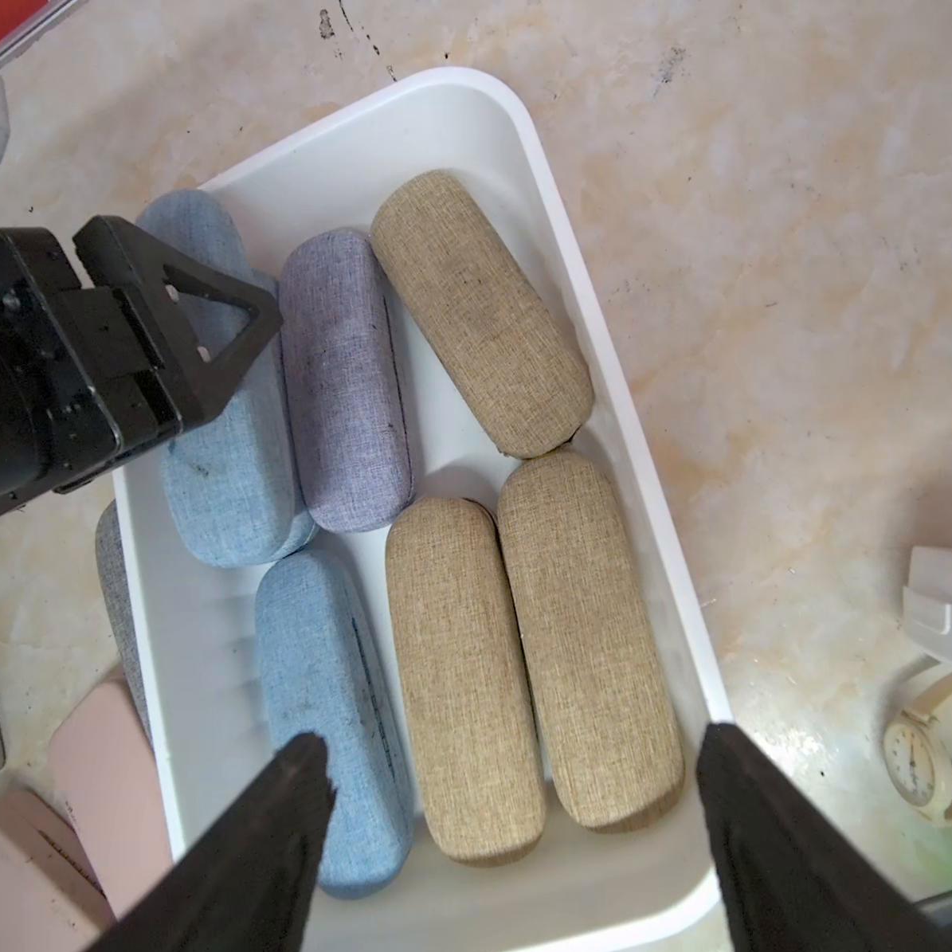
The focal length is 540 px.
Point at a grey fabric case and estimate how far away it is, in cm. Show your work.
Pixel: (338, 343)
Edge pixels: (320, 235), (363, 531)
Apparent size = sqrt((363 - 320)**2 + (531 - 235)**2) = 299 px
True size ~ 16.1 cm
Depth = focal length * true size / apparent size = 540 * 16.1 / 299 = 29.1 cm
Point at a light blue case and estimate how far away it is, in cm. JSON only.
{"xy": [322, 668], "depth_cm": 27.3}
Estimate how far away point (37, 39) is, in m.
0.46
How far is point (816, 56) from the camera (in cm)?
29.6
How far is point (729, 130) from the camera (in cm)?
30.2
